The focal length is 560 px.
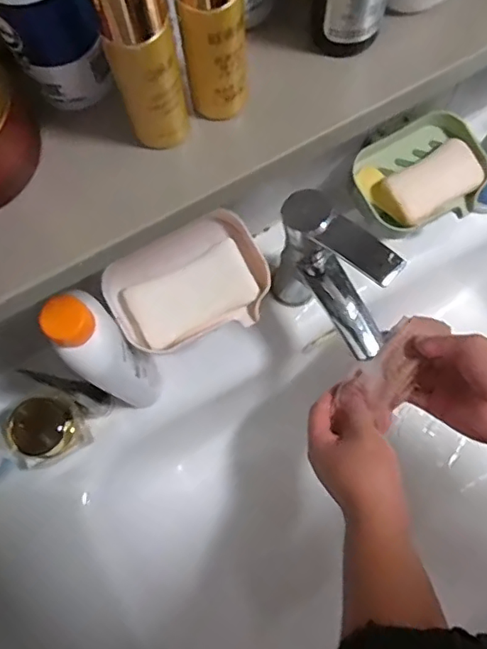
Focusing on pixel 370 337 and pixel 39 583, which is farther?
pixel 39 583

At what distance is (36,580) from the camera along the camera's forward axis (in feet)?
1.88

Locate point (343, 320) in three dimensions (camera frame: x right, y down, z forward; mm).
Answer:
(90, -4, 496)

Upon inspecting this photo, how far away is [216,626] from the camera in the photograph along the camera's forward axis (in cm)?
59.7

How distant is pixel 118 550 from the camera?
587 mm

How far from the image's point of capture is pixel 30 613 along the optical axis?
0.57 metres

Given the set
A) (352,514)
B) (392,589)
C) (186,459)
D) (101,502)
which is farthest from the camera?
(186,459)

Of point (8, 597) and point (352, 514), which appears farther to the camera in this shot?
point (8, 597)

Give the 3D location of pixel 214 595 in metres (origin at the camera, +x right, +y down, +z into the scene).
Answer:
(-0.033, 0.300, 0.617)

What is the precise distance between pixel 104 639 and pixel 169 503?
0.15 meters

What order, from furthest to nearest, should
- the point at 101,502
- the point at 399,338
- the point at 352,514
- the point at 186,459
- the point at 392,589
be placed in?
1. the point at 186,459
2. the point at 101,502
3. the point at 399,338
4. the point at 352,514
5. the point at 392,589

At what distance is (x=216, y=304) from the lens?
1.551ft

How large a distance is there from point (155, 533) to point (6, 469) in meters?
0.18

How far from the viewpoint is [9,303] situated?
0.22m

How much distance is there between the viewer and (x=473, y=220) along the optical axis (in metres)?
0.69

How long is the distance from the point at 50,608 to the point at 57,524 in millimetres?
85

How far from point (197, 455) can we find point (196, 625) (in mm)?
185

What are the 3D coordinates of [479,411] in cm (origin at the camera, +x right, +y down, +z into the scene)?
(20.7, 7.6, 48.6)

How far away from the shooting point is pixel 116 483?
622 mm

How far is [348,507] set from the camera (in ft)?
1.55

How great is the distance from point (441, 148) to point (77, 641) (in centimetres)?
62.3

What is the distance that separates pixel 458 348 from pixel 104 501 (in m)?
0.40

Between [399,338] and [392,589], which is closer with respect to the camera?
[392,589]
